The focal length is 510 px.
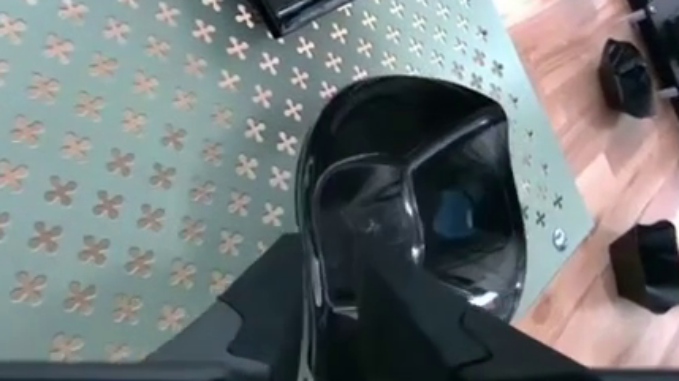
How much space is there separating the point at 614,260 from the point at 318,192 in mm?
513

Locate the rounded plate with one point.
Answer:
(415, 185)

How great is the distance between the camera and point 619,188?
585 millimetres

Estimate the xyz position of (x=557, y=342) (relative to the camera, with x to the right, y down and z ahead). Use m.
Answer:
(0.192, 0.134, 0.477)

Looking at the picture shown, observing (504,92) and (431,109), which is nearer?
(431,109)

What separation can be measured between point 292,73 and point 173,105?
0.041 m

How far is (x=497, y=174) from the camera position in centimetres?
15.5

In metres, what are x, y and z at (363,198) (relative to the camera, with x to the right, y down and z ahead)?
(0.006, 0.002, 0.132)

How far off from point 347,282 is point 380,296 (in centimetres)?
3.6

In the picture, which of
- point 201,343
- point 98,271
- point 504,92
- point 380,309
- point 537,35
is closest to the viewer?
point 201,343

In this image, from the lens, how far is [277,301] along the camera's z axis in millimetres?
74

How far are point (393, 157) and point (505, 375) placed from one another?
87 mm

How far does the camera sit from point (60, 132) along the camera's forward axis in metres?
0.115

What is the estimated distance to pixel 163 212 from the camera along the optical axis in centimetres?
12.8

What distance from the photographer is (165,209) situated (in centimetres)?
12.8

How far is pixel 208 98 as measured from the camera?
0.458 feet

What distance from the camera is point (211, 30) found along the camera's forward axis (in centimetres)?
14.4

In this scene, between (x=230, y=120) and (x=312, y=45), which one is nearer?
(x=230, y=120)
